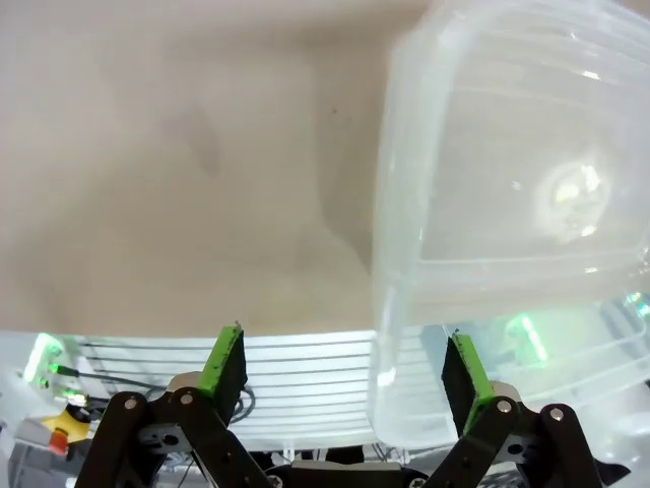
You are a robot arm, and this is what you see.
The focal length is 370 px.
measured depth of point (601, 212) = 0.226 m
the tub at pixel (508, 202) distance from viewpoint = 0.215 m
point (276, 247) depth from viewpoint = 0.218 m
